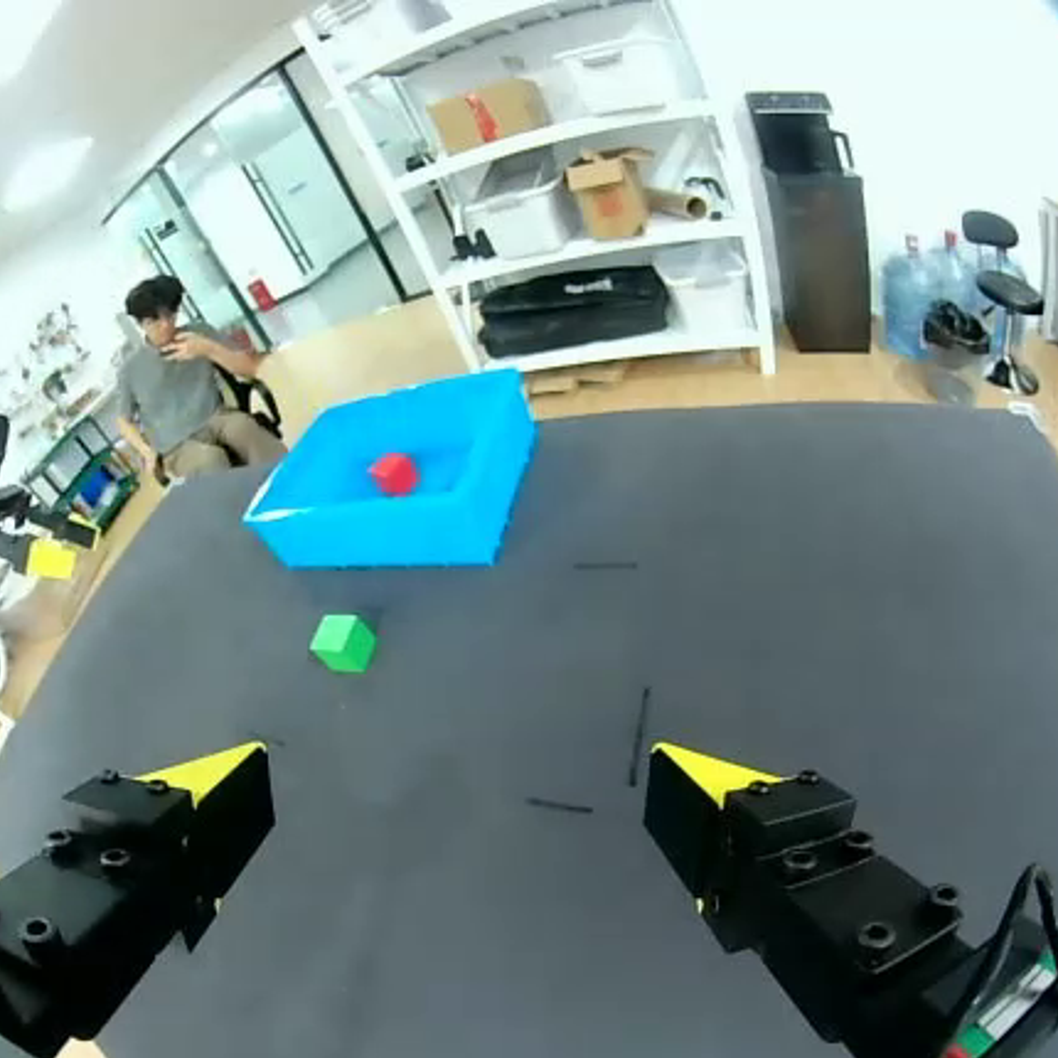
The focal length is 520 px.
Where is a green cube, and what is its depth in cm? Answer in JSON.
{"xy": [343, 640], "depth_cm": 35.1}
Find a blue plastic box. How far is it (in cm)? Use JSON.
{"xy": [321, 510], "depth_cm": 38.7}
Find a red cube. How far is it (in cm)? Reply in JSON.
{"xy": [392, 468], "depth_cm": 46.2}
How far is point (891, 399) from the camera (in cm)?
121.7
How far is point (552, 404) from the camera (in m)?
1.840
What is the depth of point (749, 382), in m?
1.515
